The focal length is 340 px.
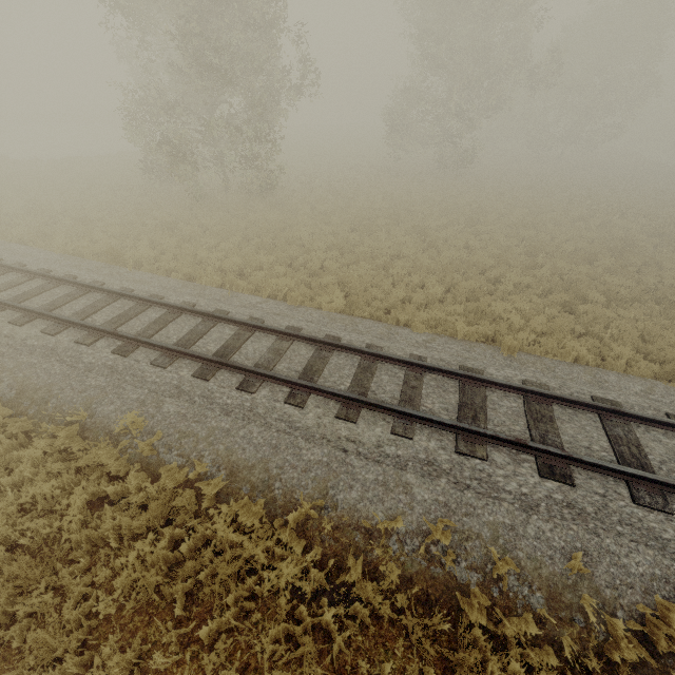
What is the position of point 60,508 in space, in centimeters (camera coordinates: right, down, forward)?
(-458, 283, 558)

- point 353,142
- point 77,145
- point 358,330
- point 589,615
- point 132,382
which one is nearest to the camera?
point 589,615

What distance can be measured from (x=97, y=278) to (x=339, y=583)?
35.6ft

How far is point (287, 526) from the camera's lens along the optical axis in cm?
533

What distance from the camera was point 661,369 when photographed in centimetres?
872

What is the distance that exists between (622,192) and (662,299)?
18.9 meters

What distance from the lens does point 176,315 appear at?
8984mm

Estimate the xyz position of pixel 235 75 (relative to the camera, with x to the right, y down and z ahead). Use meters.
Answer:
(-4.64, -11.96, 15.40)

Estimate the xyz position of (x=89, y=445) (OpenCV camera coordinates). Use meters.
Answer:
(-4.62, 2.01, 6.27)

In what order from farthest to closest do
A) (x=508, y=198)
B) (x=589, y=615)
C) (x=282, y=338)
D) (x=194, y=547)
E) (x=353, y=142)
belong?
1. (x=353, y=142)
2. (x=508, y=198)
3. (x=282, y=338)
4. (x=194, y=547)
5. (x=589, y=615)

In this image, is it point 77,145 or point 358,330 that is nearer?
point 358,330

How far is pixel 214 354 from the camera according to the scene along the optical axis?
25.5 feet

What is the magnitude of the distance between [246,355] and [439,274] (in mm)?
8456

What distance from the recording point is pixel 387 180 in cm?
2522

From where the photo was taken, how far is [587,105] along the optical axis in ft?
106

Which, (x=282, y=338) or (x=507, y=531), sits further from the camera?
(x=282, y=338)

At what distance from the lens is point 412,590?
4797 mm

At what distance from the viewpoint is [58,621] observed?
4.43 m

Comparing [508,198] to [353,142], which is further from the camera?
[353,142]

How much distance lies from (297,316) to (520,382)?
584 cm

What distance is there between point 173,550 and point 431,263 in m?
12.1

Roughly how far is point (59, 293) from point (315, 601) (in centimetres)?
1042
